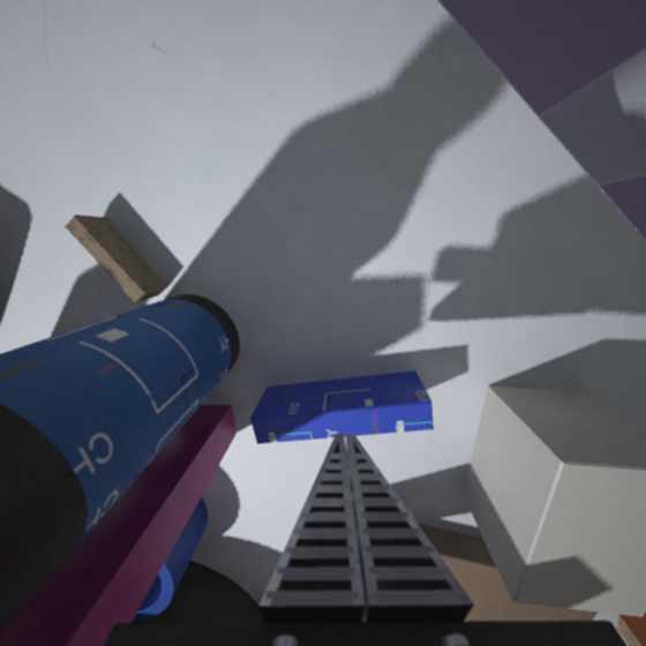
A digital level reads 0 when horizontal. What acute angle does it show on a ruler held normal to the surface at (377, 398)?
0°.
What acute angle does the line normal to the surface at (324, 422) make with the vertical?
0°.
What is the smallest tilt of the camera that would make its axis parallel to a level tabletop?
73°.
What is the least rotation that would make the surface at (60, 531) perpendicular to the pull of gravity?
90°.
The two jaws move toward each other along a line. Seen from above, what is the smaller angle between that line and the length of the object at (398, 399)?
10°.
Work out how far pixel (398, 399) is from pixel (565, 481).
7.4cm.
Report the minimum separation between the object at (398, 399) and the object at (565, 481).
4.2cm.
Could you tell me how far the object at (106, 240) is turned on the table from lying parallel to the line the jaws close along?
52°.
